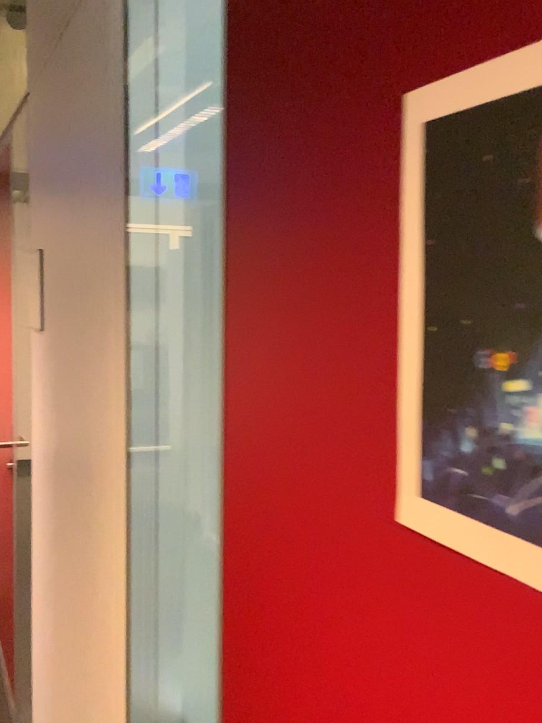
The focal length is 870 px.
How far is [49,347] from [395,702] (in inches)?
53.6

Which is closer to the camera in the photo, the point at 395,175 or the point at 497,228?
the point at 497,228

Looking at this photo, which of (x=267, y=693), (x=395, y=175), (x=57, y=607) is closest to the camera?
(x=395, y=175)

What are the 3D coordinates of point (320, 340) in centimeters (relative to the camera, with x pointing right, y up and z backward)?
(4, 2, -70)

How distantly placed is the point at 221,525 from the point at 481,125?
0.53 meters

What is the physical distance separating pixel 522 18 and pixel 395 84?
0.43ft

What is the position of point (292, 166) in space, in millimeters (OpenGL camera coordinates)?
(18, 165, -743)

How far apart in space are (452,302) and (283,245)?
0.26 m

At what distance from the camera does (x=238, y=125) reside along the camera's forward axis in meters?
0.85

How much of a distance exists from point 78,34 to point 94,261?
0.49m

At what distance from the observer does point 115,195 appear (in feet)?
5.20

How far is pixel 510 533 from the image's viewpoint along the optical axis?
48 cm

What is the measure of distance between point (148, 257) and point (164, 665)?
2.08ft

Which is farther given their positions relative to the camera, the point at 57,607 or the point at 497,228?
the point at 57,607

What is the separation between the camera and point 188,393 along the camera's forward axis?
1.35m

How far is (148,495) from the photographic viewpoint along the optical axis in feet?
4.44

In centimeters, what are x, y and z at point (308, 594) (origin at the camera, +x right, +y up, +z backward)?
(3, -19, -73)

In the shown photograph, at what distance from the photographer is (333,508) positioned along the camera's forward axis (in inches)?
27.0

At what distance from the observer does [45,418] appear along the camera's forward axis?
6.12ft

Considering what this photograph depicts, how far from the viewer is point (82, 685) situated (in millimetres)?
1923

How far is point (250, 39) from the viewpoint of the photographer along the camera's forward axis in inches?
32.2

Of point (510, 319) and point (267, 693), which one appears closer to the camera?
point (510, 319)

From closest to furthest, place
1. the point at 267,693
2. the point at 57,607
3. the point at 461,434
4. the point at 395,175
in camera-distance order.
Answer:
1. the point at 461,434
2. the point at 395,175
3. the point at 267,693
4. the point at 57,607
